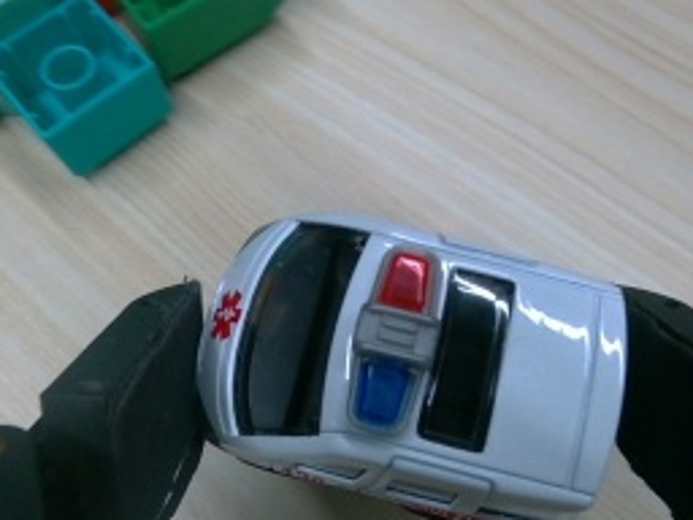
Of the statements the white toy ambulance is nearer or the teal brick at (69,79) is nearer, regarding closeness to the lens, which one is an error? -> the teal brick is nearer
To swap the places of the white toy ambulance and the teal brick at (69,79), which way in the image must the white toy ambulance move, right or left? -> left
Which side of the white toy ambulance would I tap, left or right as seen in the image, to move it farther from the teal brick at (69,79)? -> left
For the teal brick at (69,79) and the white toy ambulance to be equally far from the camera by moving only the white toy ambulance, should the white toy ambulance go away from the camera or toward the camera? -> away from the camera
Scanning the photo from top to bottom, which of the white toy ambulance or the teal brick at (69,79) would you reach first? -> the teal brick
